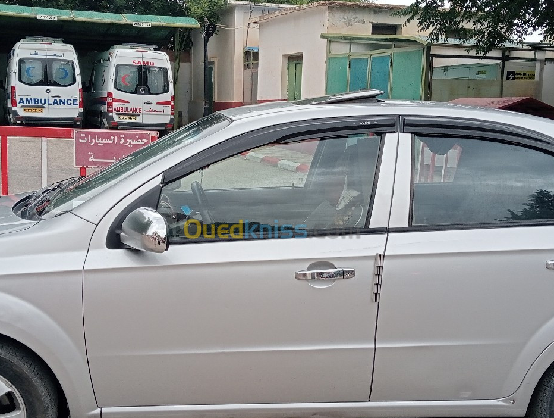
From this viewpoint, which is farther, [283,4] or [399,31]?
[283,4]

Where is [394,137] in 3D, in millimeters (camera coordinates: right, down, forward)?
(544, -327, 3564)

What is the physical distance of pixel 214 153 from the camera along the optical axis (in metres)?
3.47

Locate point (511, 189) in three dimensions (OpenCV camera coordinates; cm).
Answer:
(109, -9, 360)

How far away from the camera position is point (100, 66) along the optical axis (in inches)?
915

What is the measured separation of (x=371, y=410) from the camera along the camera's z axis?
3497 mm

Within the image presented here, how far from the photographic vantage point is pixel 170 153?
11.4 feet

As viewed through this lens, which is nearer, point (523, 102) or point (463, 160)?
point (463, 160)

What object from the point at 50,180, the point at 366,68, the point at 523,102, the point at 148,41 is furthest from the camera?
the point at 148,41

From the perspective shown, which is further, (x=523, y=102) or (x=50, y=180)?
(x=50, y=180)

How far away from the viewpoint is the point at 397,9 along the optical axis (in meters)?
19.7

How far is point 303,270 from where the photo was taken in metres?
3.33

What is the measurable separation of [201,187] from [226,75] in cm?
2379

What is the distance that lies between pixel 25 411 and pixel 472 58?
1483 cm

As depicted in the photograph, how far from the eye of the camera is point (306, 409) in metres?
3.46

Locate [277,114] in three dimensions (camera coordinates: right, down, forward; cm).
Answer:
(0, -44, 361)

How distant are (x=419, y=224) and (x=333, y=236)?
1.32 feet

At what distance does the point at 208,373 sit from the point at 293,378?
0.38 metres

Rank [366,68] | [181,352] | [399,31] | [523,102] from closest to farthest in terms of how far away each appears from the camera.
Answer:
[181,352] → [523,102] → [366,68] → [399,31]

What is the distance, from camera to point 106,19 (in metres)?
21.6

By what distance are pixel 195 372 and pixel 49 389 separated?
24.8 inches

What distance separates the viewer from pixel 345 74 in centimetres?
1838

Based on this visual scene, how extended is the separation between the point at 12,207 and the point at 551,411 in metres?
2.83
